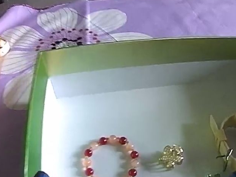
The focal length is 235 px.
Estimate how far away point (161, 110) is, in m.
0.267
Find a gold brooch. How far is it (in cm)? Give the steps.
Location: (171, 157)
Edges: (166, 170), (176, 144)
Size in the image = √((176 − 166)² + (170 − 144)²) = 28 px
Real size ≈ 2.7 cm
Depth = focal length × real size / size in the image = 235 × 2.7 / 28 = 22.7 cm
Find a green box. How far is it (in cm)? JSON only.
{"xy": [34, 110], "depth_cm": 17.7}
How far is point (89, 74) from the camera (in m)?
0.250
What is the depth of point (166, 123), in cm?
25.7
